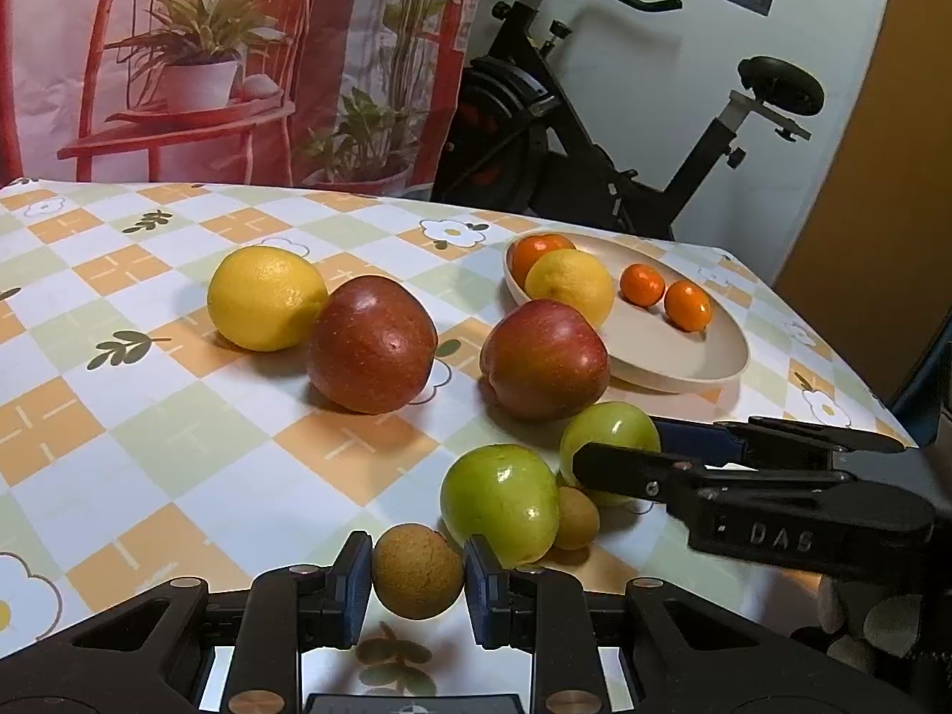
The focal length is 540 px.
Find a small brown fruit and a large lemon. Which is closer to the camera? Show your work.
Small brown fruit: at (419, 577), depth: about 13.8 cm
Large lemon: at (267, 296), depth: about 25.2 cm
Compare the depths: 13.8 < 25.2
Closer: small brown fruit
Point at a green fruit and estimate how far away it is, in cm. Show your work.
Location: (499, 492)
Edges: (440, 506), (558, 506)
Apparent size = 558 - 440 = 118 px
Physical size: about 4.4 cm
Distance from the camera = focal length * physical size / apparent size = 540 * 4.4 / 118 = 20.1 cm
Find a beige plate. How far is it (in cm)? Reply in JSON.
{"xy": [679, 352], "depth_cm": 36.4}
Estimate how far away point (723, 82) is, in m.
1.05
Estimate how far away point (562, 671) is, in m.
0.07
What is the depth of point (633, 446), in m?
0.22
